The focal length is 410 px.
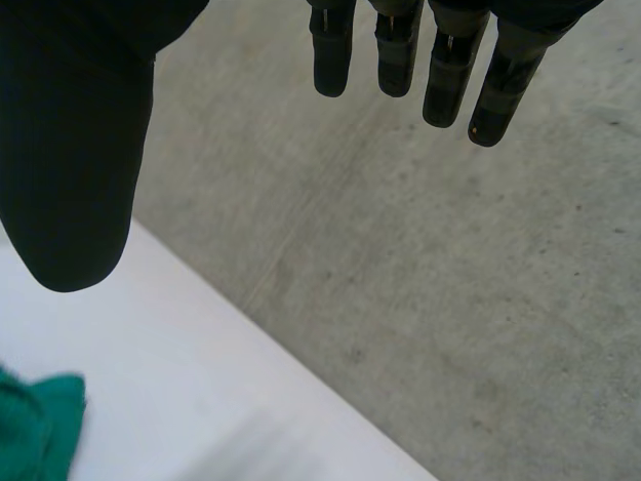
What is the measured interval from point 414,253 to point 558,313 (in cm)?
21.4

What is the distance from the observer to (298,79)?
27.50 inches

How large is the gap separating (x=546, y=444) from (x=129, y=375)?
56.3 centimetres

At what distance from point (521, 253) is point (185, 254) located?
22.87 inches

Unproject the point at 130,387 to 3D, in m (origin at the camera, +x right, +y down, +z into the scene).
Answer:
(-0.204, 0.158, 0.431)

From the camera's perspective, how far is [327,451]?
523 mm

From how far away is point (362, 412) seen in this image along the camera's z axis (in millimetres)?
655

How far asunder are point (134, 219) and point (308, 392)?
0.490 metres

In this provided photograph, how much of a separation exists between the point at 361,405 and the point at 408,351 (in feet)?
0.394

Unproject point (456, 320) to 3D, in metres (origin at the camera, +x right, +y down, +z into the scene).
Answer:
(0.206, 0.121, 0.612)

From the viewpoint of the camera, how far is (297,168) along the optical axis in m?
0.698

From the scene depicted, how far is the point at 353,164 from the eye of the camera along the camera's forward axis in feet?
2.185

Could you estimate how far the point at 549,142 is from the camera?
572 millimetres

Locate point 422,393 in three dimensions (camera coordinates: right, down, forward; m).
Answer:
(0.157, 0.237, 0.628)

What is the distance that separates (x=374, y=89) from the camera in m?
0.655

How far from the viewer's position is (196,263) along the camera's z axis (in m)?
0.764

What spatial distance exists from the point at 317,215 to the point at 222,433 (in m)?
0.365

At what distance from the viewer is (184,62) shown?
0.779m
